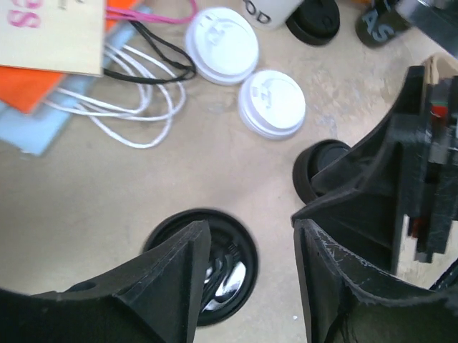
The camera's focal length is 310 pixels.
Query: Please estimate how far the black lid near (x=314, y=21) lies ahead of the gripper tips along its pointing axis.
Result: 365 mm
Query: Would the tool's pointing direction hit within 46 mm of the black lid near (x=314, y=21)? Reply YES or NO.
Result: NO
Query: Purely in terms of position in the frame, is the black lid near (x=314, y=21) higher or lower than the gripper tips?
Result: higher
